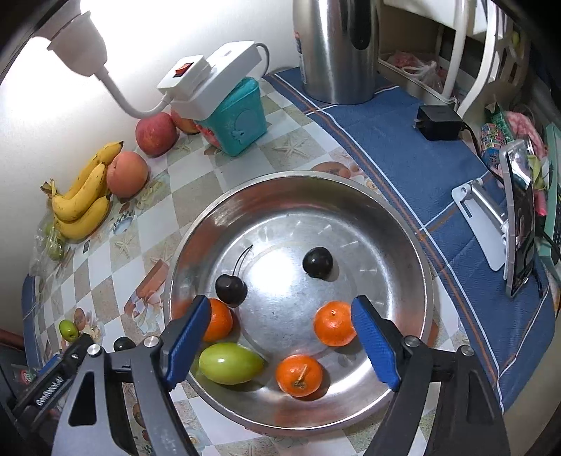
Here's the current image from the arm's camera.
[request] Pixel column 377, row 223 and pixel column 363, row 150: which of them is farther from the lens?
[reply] Pixel column 363, row 150 is farther.
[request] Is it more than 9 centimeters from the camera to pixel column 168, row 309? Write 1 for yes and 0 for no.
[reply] 1
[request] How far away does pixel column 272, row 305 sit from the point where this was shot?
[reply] It's about 19.2 centimeters away.
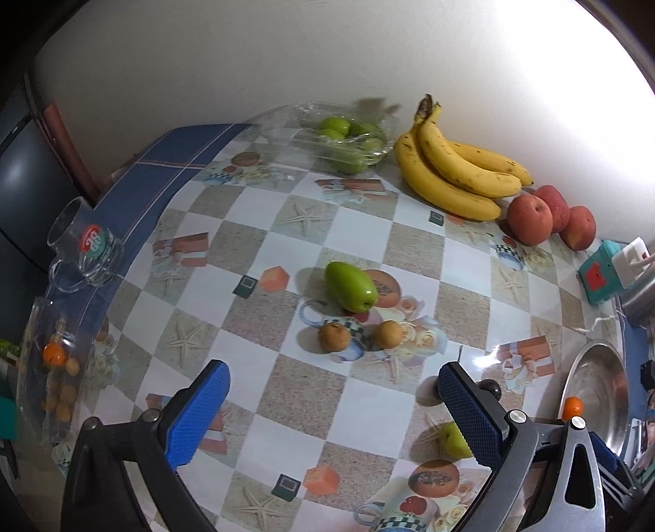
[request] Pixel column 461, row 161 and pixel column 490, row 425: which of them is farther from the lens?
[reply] Pixel column 461, row 161 is farther.
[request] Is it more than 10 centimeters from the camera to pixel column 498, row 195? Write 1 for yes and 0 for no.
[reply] 1
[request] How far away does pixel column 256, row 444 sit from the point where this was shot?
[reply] It's about 18.4 centimeters away.
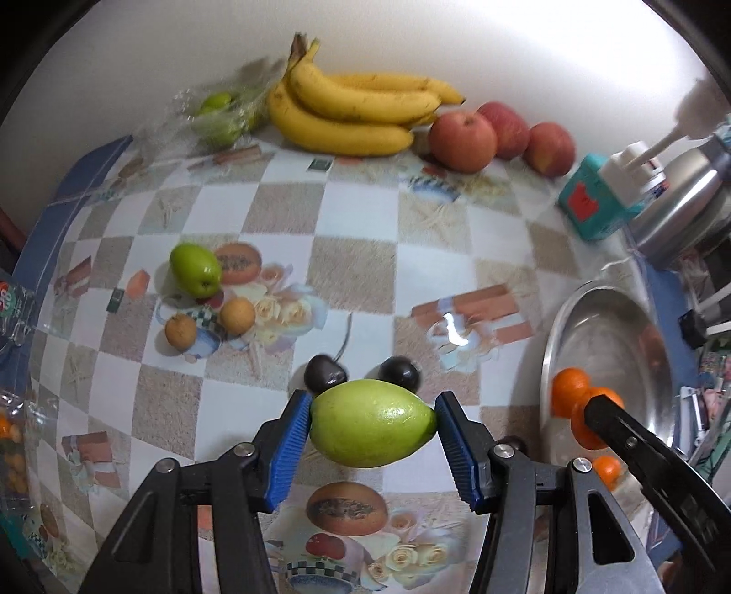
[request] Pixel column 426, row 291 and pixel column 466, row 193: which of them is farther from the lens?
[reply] Pixel column 466, row 193 is farther.
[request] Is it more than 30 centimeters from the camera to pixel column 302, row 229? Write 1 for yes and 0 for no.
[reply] 0
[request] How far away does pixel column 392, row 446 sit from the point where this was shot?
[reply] It's about 10.2 centimeters away.
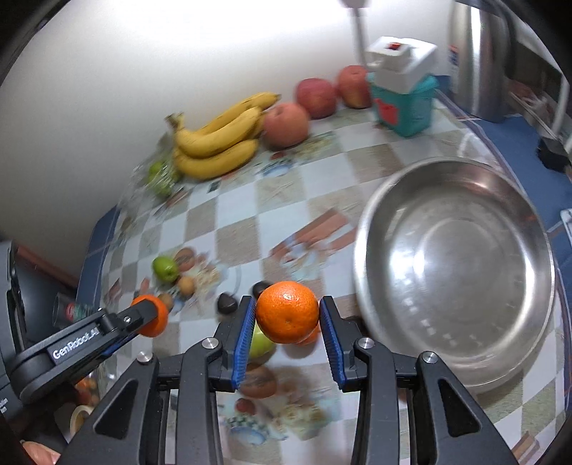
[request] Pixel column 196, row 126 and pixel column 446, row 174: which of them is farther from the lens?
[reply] Pixel column 196, row 126 is farther.
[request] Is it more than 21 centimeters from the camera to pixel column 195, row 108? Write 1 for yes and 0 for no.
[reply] 1
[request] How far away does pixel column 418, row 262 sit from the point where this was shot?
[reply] It's about 18.6 centimeters away.
